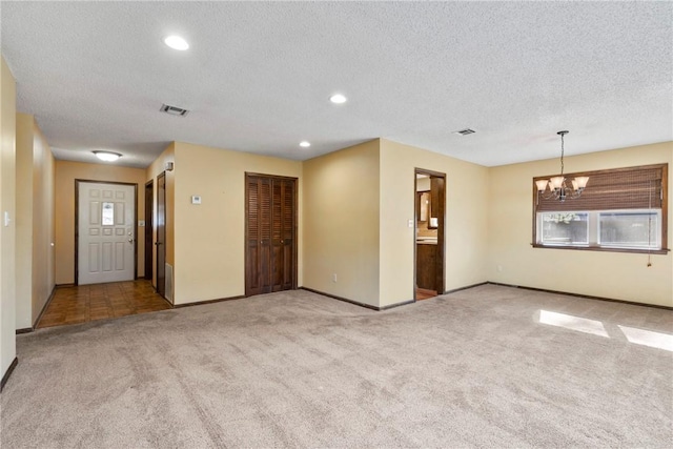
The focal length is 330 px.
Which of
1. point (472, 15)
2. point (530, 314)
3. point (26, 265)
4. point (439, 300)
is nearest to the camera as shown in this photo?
point (472, 15)

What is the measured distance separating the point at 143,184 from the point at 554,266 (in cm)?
850

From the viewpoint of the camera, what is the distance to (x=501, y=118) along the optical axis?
381cm

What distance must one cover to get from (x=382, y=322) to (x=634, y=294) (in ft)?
13.9

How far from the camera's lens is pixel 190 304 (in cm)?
493

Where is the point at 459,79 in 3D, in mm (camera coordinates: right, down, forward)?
(1050, -1243, 2801)

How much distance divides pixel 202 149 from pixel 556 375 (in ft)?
17.1

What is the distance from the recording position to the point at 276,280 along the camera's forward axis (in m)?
6.06

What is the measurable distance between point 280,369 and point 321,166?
384 cm

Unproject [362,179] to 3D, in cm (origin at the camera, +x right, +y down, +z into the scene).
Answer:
(40, -70, 504)

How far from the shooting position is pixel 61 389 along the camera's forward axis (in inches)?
95.0

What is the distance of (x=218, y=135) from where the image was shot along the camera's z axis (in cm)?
455

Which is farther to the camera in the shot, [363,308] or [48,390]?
[363,308]

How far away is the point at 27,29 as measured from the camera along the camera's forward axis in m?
2.10

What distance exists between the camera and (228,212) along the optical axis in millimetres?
5430

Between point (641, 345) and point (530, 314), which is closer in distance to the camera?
point (641, 345)

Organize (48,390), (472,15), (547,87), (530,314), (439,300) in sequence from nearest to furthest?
(472,15), (48,390), (547,87), (530,314), (439,300)

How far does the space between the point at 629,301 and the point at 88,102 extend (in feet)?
25.6

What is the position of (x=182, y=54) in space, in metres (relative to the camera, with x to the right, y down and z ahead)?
(-1.13, -1.24, 2.39)

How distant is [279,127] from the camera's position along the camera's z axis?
13.7 ft

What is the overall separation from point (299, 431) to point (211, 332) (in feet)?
6.98

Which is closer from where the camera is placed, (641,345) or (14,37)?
(14,37)

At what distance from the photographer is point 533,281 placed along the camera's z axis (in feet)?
20.6
